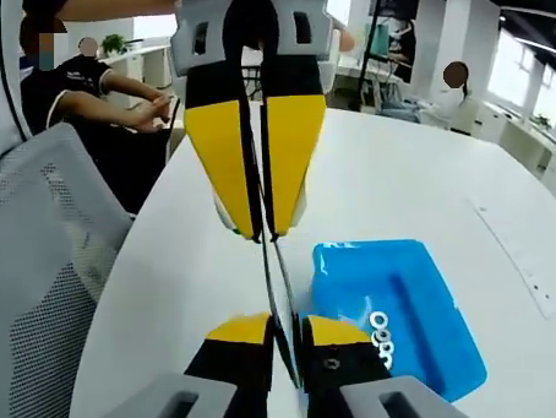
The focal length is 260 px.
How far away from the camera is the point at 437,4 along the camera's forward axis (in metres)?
2.700

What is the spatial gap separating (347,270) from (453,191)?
353 millimetres

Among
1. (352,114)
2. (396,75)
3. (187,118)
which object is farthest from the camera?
(396,75)

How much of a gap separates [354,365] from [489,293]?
32.0cm

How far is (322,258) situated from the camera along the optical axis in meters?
0.222

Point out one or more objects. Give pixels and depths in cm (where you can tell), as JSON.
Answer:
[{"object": "grey mesh chair", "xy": [9, 269]}, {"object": "small silver ring-shaped metal washers", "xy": [381, 331]}, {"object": "thin silver metal tweezers", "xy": [285, 286]}, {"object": "shallow blue rectangular plastic container", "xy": [424, 292], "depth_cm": 22.3}, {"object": "smooth white table", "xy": [412, 175], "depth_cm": 46.6}]

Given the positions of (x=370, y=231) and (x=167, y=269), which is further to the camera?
(x=370, y=231)

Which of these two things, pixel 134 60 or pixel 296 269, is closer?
pixel 296 269

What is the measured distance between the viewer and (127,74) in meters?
2.437

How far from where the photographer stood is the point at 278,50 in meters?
0.091

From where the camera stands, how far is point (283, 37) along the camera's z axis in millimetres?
93

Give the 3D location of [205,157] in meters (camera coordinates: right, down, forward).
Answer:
(-0.025, -0.017, 0.084)

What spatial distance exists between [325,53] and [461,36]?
4387 millimetres

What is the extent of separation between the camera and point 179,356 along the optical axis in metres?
0.185

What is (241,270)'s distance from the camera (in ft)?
0.877

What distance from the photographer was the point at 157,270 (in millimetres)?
253

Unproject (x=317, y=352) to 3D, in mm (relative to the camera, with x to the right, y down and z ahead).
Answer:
(13, 48, 76)

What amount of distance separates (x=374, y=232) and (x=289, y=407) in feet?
0.799
